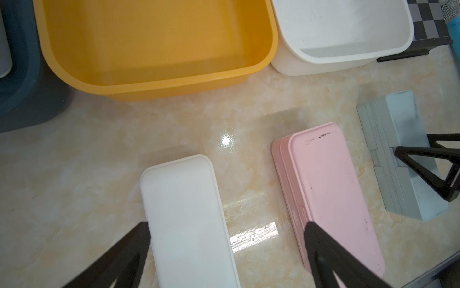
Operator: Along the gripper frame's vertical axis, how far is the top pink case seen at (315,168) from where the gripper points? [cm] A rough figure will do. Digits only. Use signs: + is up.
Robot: -3
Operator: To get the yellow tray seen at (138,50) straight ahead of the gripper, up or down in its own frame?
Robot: up
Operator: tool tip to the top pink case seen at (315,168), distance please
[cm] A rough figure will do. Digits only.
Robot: 16
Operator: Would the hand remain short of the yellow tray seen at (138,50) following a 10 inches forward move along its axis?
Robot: No.
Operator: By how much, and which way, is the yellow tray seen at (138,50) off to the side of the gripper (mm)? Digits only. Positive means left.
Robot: +129
